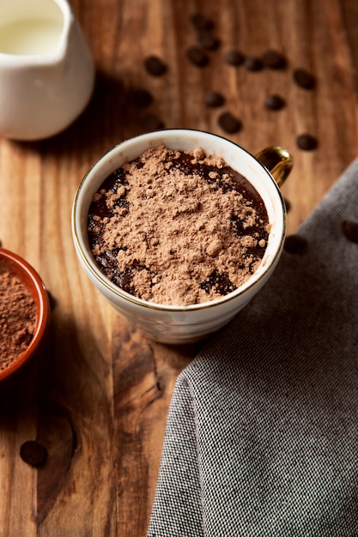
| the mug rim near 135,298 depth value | 375 millimeters |
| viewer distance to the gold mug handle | 413 millimeters |
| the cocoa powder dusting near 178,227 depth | 390 millimeters |
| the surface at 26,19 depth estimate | 469 millimeters |
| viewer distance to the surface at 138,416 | 428 millimeters |
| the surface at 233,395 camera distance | 413 millimeters |
